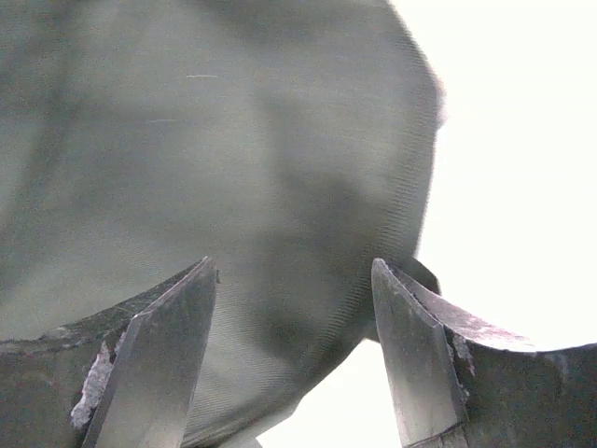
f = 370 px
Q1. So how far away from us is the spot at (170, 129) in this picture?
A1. 20 cm

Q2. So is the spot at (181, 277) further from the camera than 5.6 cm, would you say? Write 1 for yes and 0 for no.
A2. 1

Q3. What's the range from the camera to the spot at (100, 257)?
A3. 21 cm

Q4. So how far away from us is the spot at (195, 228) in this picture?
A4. 20 cm

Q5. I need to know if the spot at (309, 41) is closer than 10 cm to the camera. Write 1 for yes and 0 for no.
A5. 0

